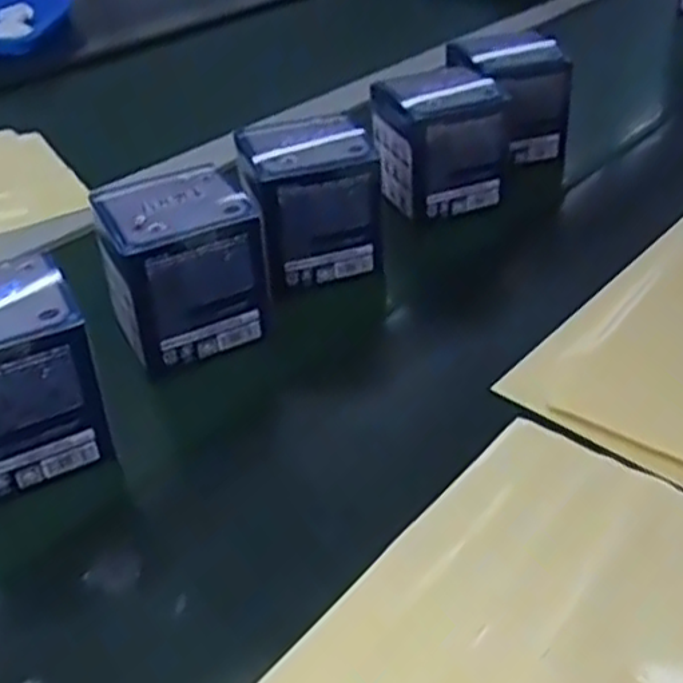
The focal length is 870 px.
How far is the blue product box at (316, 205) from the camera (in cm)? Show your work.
Opposite edges: (298, 119), (332, 282)
Physical size: about 11.6 cm
Size in pixels = sqrt((332 - 298)^2 + (282 - 119)^2) = 167 px
Depth = focal length * physical size / size in pixels = 870 * 11.6 / 167 = 60.4 cm
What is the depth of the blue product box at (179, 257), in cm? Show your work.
Opposite edges: (168, 174), (204, 360)
Physical size: about 11.7 cm
Size in pixels = sqrt((204 - 168)^2 + (360 - 174)^2) = 189 px
Depth = focal length * physical size / size in pixels = 870 * 11.7 / 189 = 53.9 cm
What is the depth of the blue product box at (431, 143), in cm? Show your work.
Opposite edges: (439, 68), (439, 218)
Physical size: about 11.7 cm
Size in pixels = 218 - 68 = 150 px
Depth = focal length * physical size / size in pixels = 870 * 11.7 / 150 = 67.9 cm
